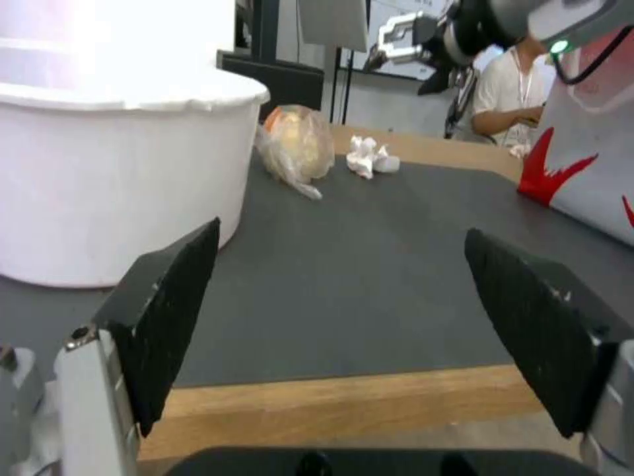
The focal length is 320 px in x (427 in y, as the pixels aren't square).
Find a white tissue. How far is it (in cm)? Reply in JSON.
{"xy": [362, 159], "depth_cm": 45.5}
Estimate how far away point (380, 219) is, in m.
0.348
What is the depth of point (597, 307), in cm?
7.8
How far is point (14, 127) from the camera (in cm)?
14.3
